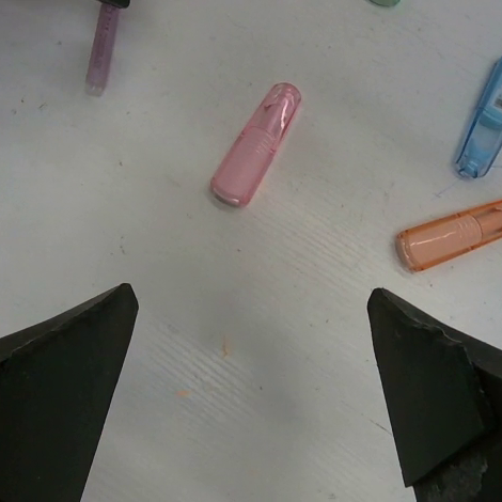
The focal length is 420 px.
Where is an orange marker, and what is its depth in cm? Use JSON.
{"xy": [463, 233], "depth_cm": 25.3}
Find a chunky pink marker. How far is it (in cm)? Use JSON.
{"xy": [255, 146], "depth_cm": 26.0}
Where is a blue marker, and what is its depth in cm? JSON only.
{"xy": [498, 102], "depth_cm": 25.9}
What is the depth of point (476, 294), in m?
0.262
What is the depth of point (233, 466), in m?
0.254
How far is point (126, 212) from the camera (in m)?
0.269
